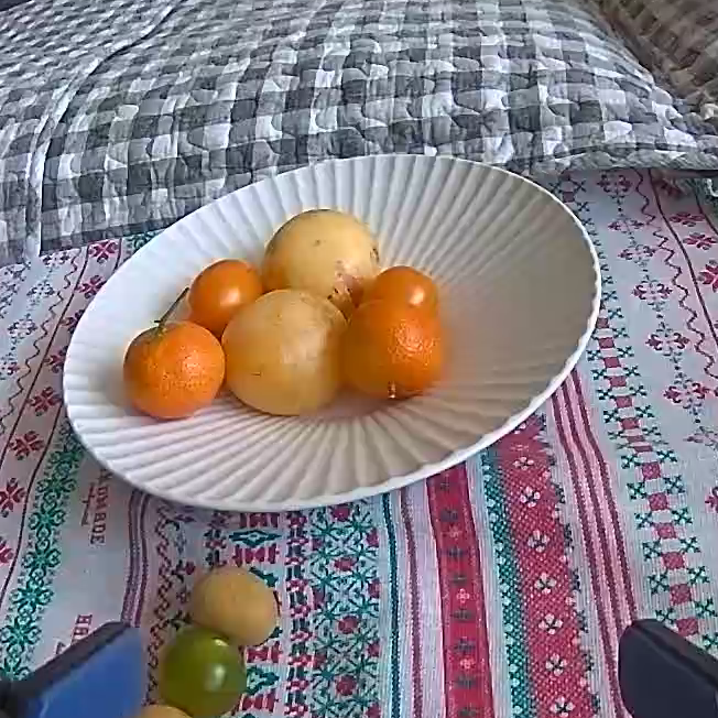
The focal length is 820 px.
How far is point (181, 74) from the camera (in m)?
0.46
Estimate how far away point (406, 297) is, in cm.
31.1
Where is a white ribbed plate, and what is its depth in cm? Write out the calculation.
Position in the image: (507, 258)
Opposite edges: (65, 405), (596, 260)
Span in the image = √((596 - 65)² + (405 - 260)²) = 550 px
Actual span ≈ 20.8 cm
Depth = focal length · actual span / span in the image = 820 · 20.8 / 550 = 31.0 cm
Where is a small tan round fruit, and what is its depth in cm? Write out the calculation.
Position in the image: (280, 343)
Opposite edges: (277, 415), (286, 289)
Span in the image = √((286 - 277)² + (415 - 289)²) = 126 px
Actual span ≈ 4.7 cm
Depth = focal length · actual span / span in the image = 820 · 4.7 / 126 = 30.6 cm
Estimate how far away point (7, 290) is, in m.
0.43
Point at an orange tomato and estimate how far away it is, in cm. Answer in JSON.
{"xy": [225, 287], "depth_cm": 32.7}
